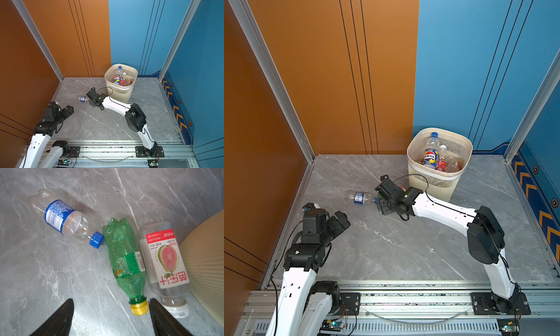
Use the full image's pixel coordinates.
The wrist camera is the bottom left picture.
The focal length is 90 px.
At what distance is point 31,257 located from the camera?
21.8 cm

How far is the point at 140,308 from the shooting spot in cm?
15.6

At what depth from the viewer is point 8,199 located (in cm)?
24.4

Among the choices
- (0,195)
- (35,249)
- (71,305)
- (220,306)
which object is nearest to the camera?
(71,305)

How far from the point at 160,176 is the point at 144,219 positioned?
12.7 centimetres

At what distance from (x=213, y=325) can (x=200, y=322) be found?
0.024m

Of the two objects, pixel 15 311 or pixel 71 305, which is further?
pixel 15 311

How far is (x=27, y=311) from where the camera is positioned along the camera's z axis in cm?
19.9

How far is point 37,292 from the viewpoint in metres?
0.205

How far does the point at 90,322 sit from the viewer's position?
0.637 feet

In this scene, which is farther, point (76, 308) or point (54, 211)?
point (76, 308)

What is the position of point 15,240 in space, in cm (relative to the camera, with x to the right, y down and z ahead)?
(-23.4, -2.6, 22.5)

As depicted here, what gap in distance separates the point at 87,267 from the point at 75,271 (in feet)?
0.091

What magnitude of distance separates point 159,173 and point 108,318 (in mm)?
356

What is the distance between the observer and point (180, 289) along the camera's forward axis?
6.31 inches

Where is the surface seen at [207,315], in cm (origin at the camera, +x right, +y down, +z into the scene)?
(19.1, 11.8, 19.3)

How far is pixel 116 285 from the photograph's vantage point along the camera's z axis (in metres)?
0.206
